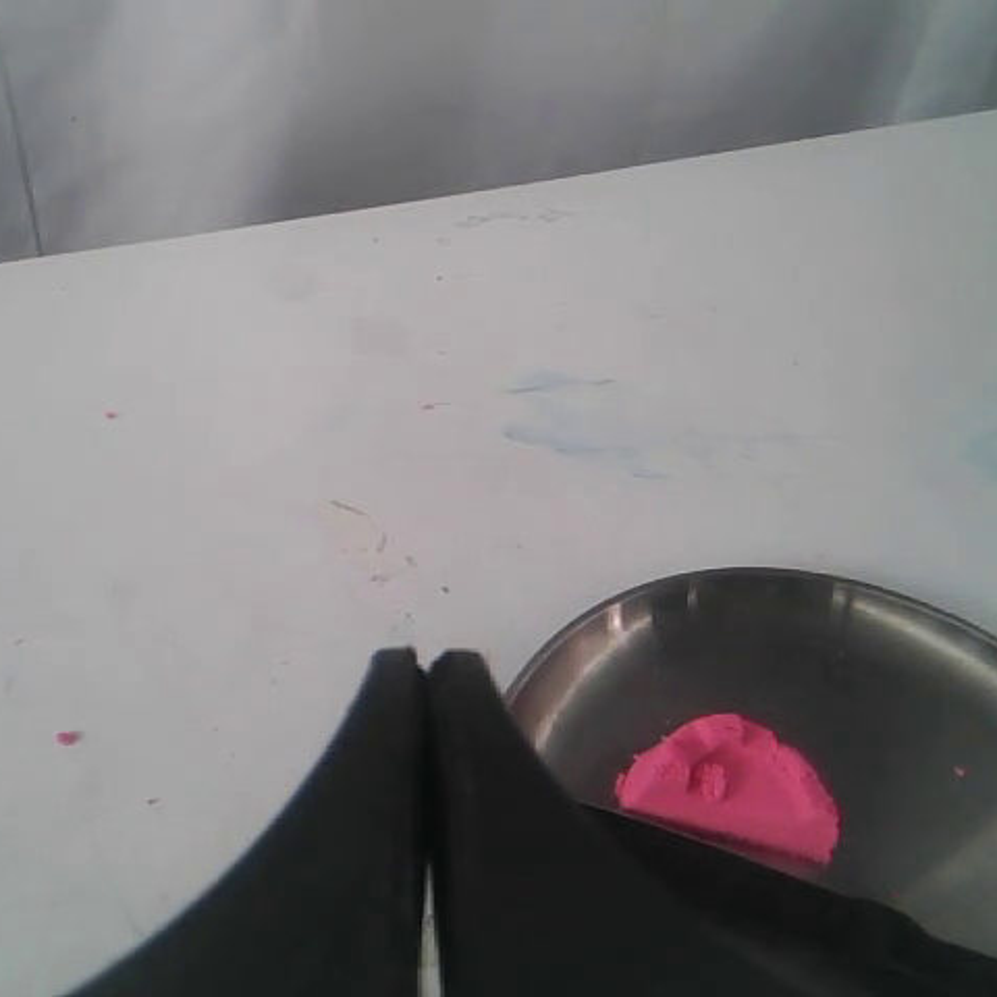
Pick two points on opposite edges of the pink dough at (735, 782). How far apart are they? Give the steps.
Real size ≈ 4.0 cm
Edges: (717, 837), (756, 722)
Size in the image = sqrt((756 - 717)^2 + (837 - 722)^2) = 121 px
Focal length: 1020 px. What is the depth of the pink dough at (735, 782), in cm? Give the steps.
Depth = focal length * real size / size in the image = 1020 * 4.0 / 121 = 33.7 cm
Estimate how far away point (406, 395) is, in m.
0.480
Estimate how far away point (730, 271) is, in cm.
57.2
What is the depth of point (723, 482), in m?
0.458
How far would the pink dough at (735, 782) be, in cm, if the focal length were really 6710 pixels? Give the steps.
Depth = focal length * real size / size in the image = 6710 * 4.0 / 121 = 221.8 cm
